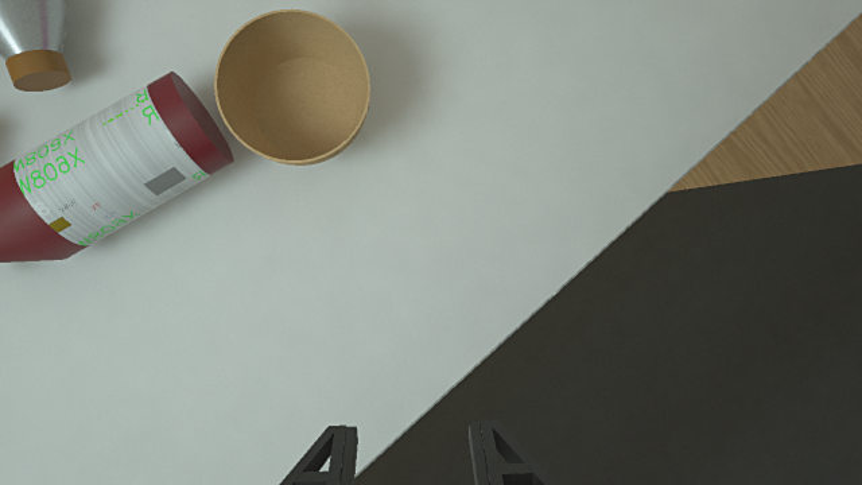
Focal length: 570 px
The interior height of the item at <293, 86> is 0.06 m.
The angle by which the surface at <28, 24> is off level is 44 degrees.
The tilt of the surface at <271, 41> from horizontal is 80 degrees.
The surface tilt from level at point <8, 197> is 10 degrees.
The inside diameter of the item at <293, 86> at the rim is 0.08 m.
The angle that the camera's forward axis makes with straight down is 5 degrees.
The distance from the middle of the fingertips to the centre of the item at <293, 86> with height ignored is 0.14 m.
